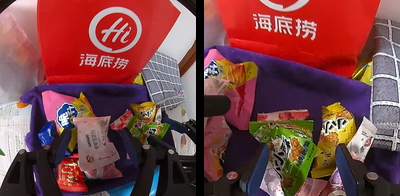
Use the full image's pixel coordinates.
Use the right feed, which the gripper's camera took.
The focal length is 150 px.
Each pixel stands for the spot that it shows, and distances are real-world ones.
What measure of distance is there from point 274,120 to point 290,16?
132 millimetres

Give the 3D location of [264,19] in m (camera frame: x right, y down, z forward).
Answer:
(-0.050, -0.109, 0.185)

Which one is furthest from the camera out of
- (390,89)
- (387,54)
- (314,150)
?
(387,54)

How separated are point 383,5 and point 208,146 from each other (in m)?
0.34

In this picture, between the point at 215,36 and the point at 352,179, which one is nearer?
the point at 352,179

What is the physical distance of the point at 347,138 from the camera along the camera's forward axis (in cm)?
14.6

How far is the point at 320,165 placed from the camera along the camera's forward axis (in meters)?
0.15

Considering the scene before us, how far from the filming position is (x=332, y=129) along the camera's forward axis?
148 mm

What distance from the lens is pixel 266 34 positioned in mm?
208

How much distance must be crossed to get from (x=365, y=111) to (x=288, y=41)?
14.5 cm

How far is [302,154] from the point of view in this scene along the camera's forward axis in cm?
11.0

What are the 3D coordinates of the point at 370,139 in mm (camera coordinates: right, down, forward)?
(73, 43, 145)

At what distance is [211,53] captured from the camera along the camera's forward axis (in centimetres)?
19.4

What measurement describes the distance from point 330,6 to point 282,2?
2.27 inches

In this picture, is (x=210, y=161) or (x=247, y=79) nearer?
(x=210, y=161)

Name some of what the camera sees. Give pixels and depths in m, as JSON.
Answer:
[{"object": "yellow packet", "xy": [336, 127], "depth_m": 0.147}, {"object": "green snack packet", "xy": [291, 151], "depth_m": 0.112}]

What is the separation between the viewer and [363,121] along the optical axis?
0.446 ft

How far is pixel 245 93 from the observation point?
19.7cm
